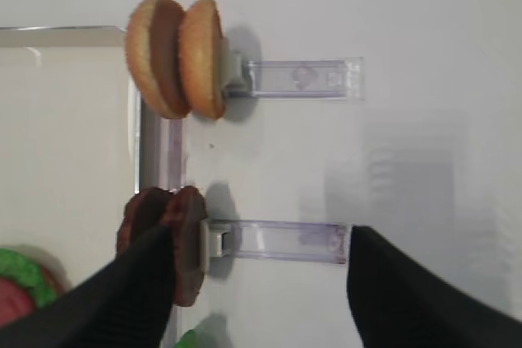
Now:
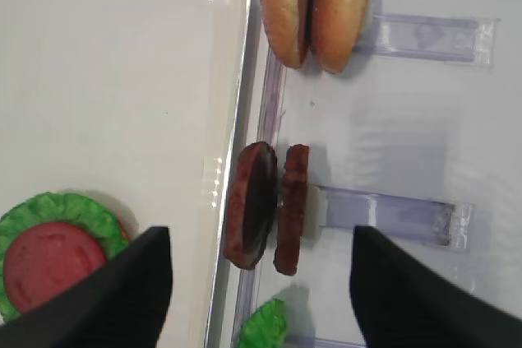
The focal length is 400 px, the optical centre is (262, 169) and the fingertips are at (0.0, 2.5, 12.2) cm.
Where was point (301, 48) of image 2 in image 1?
[172, 103]
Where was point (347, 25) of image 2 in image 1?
[201, 81]
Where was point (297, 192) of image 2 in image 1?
[173, 230]
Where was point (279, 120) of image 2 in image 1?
[184, 164]
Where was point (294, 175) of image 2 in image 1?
[170, 216]
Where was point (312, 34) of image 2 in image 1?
[183, 90]
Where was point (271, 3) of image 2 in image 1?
[132, 70]
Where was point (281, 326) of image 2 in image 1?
out of view
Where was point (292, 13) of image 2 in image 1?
[148, 77]
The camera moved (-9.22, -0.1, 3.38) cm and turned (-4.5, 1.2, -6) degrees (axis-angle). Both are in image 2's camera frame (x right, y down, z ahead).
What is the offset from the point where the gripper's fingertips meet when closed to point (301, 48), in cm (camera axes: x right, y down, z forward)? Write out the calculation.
Same point in image 1: (172, 103)
Lens distortion: small
Corrected for the turn = (172, 103) rotated by (4.5, -1.2, 6) degrees = (171, 60)
Disparity in x = 171 − 301 = -130 px
Pixels from centre = 171 − 262 = -91 px
Depth = (focal length × move right − pixels from centre × move ahead) ÷ disparity = (400 × (-9.22) − (-91) × 3.38) ÷ (-130) = (-3688 − (-307.58)) ÷ (-130) = -3380.42 ÷ (-130) = 26.0 cm
Right of the camera = (x − centre x) × depth ÷ focal length = (301 − 262) × 26.0 ÷ 400 = 2.5 cm
Down from the camera = (y − centre y) × depth ÷ focal length = (48 − 169) × 26.0 ÷ 400 = -7.9 cm
From the fingertips = (right, down, depth) − fingertips = (2.5, -7.9, 26.0) − (0.0, 2.5, 12.2) = (2.5, -10.4, 13.8) cm
Between the fingers? no
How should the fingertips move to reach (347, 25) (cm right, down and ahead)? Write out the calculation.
Same point in image 1: (201, 81)
Lens distortion: small
Corrected for the turn = (201, 81) rotated by (4.5, -1.2, 6) degrees = (202, 41)
Disparity in x = 202 − 347 = -145 px
Pixels from centre = 202 − 262 = -60 px
Depth = (focal length × move right − pixels from centre × move ahead) ÷ disparity = (400 × (-9.22) − (-60) × 3.38) ÷ (-145) = (-3688 − (-202.8)) ÷ (-145) = -3485.2 ÷ (-145) = 24.0 cm
Right of the camera = (x − centre x) × depth ÷ focal length = (347 − 262) × 24.0 ÷ 400 = 5.1 cm
Down from the camera = (y − centre y) × depth ÷ focal length = (25 − 169) × 24.0 ÷ 400 = -8.6 cm
From the fingertips = (right, down, depth) − fingertips = (5.1, -8.6, 24.0) − (0.0, 2.5, 12.2) = (5.1, -11.1, 11.8) cm
Between the fingers? no
